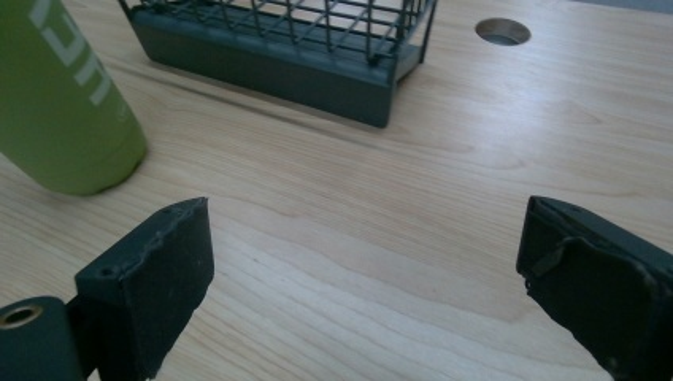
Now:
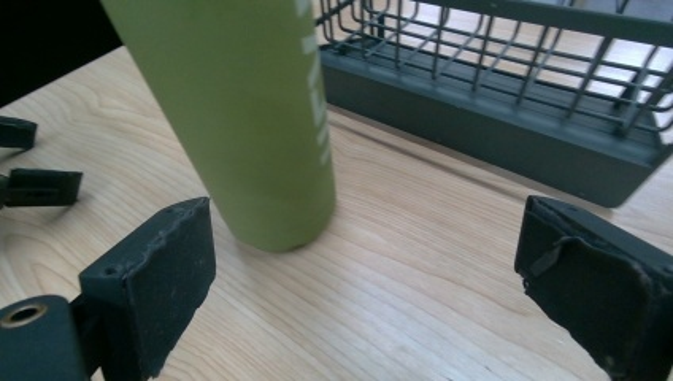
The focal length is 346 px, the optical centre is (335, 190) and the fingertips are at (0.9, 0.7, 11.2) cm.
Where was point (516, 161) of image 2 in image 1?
[310, 96]
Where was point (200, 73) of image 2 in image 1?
out of view
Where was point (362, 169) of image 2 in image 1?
[181, 118]
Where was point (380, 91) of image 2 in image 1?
[192, 45]
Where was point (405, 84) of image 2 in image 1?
[211, 37]
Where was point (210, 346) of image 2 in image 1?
[10, 282]
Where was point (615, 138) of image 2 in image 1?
[368, 67]
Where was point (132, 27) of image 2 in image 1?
out of view
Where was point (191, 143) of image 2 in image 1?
out of view
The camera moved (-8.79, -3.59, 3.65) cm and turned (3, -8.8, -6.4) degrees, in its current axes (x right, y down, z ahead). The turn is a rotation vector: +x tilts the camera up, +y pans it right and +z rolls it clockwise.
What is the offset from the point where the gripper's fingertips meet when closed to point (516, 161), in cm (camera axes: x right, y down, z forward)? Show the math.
In image 1: (310, 96)
Lens distortion: small
Corrected for the turn = (310, 96) rotated by (-3, 8.8, 6.4) degrees = (373, 116)
Parallax in x = 373 - 516 = -143 px
Pixels from centre = 373 - 335 = 38 px
Depth = (focal length * move right - pixels from centre * move ahead) / parallax = (346 * (-8.79) - 38 * 3.65) / (-143) = (-3041.34 - 138.7) / (-143) = -3180.04 / (-143) = 22.2 cm
Right of the camera = (x - centre x) * depth / focal length = (516 - 335) * 22.2 / 346 = 11.6 cm
Down from the camera = (y - centre y) * depth / focal length = (161 - 190) * 22.2 / 346 = -1.9 cm
From the fingertips = (right, down, depth) - fingertips = (11.6, -1.9, 22.2) - (0.9, 0.7, 11.2) = (10.7, -2.6, 11.0) cm
Between the fingers? no
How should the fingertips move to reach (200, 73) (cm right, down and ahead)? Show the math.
In image 1: out of view, so can't triangulate
Depth ~ 11.2 cm
Right of the camera = (x - centre x) * depth / focal length = (200 - 335) * 11.2 / 346 = -4.4 cm
Down from the camera = (y - centre y) * depth / focal length = (73 - 190) * 11.2 / 346 = -3.8 cm
From the fingertips = (right, down, depth) - fingertips = (-4.4, -3.8, 11.2) - (0.9, 0.7, 11.2) = (-5.3, -4.5, 0.0) cm
Between the fingers? no
